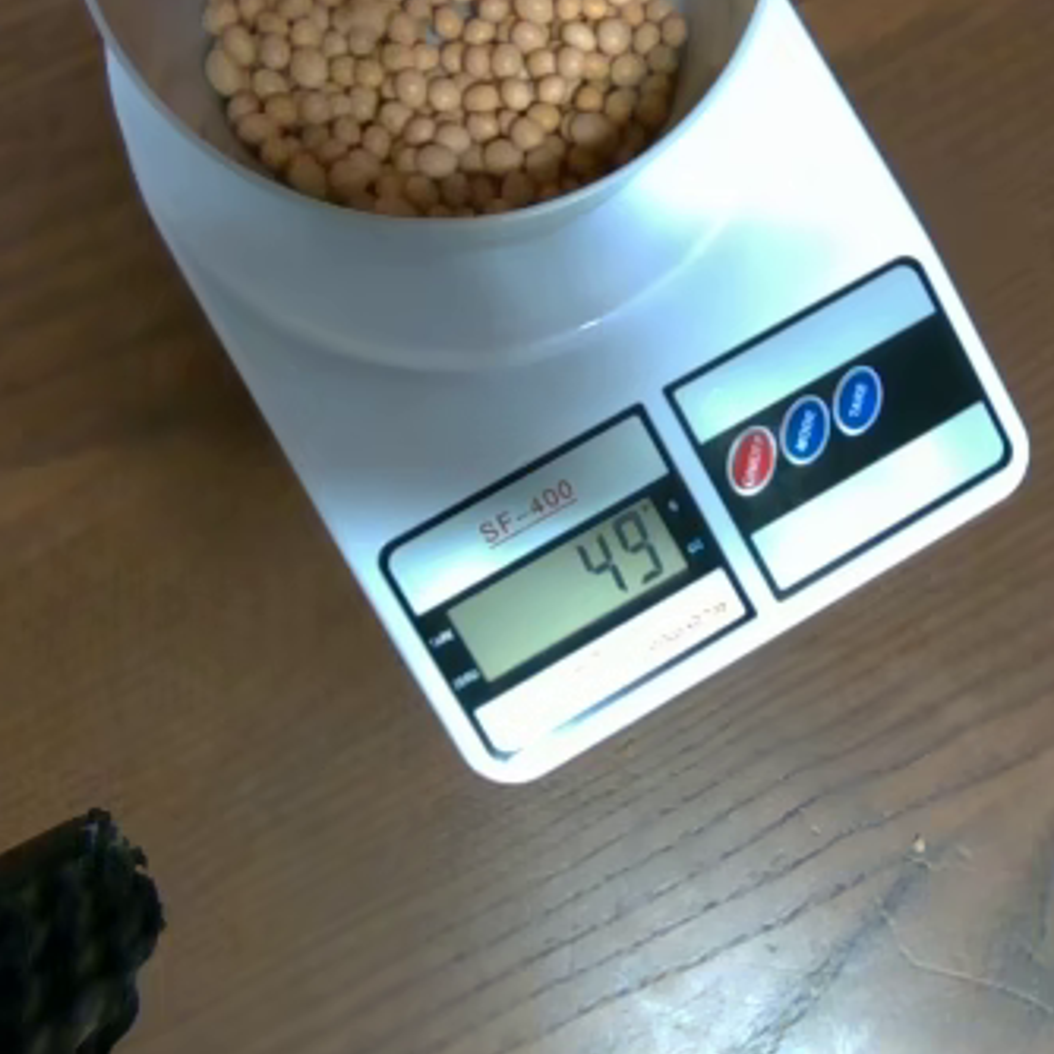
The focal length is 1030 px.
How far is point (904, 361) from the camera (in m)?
0.239
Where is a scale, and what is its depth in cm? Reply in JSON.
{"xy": [661, 455], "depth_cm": 23.1}
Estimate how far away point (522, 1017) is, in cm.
23.8
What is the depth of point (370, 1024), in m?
0.235
